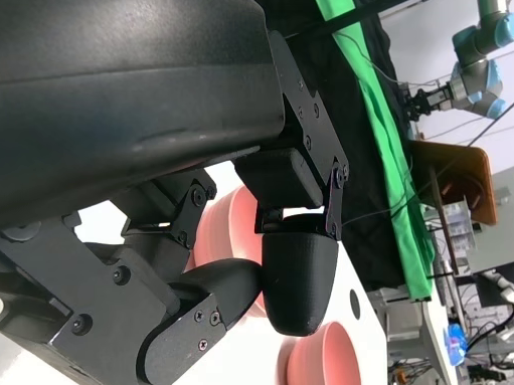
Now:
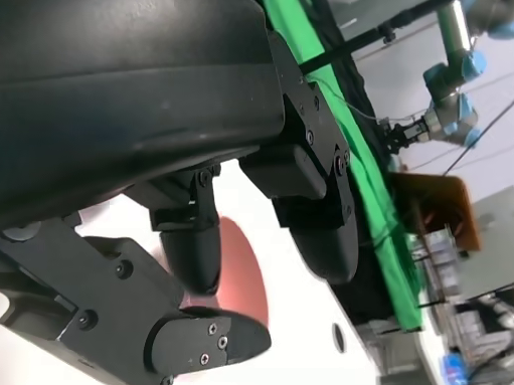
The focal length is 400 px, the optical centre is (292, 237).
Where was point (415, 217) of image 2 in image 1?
[433, 187]
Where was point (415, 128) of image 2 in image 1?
[439, 94]
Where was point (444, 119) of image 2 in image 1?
[470, 86]
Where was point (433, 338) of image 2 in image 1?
[439, 308]
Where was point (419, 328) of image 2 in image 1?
[429, 298]
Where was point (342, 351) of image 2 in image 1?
[358, 317]
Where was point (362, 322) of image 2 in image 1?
[372, 289]
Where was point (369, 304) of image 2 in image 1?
[381, 272]
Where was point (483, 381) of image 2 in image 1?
[481, 352]
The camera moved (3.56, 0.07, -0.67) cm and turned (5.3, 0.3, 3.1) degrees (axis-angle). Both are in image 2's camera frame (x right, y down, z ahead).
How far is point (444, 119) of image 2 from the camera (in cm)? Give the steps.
In image 1: (470, 86)
Lens distortion: small
Without the rotation = (470, 86) rotated by (-5.3, -0.3, -3.1) degrees = (455, 118)
Shift in x = 455 - 444 = 11 px
Pixels from centre = 455 - 292 = 163 px
Depth = (focal length * move right - pixels from centre * move ahead) / shift = (400 * 3.56 - 163 * (-0.67)) / 11 = (1424 - (-109.21)) / 11 = 1533.21 / 11 = 139.4 cm
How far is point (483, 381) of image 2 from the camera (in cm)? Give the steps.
In image 1: (481, 352)
Lens distortion: small
Without the rotation = (481, 352) rotated by (-5.3, -0.3, -3.1) degrees = (491, 382)
Shift in x = 491 - 483 = 8 px, too small to triangulate
Estimated depth ~ 264.3 cm
